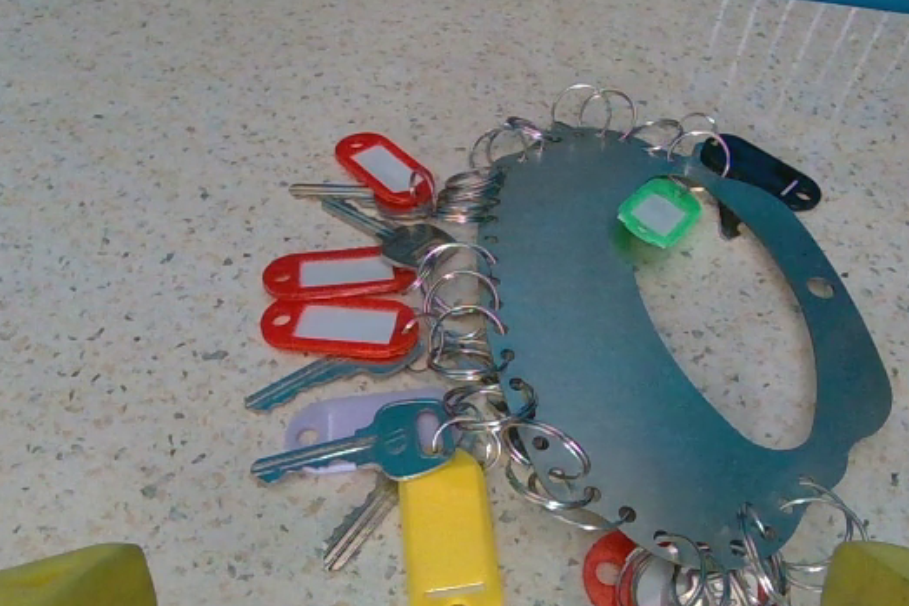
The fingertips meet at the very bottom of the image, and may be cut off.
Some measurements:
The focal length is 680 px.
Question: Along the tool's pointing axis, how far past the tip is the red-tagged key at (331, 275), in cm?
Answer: About 13.8cm.

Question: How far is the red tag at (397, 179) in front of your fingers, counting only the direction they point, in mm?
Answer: Around 181mm forward.

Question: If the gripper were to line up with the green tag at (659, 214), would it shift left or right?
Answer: For the green tag at (659, 214), it's right.

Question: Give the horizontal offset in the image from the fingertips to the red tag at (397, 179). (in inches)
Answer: It's 1.2in left.

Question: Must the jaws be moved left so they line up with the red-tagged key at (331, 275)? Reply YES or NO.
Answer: YES

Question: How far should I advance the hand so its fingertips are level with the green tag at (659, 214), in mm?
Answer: Around 156mm forward.

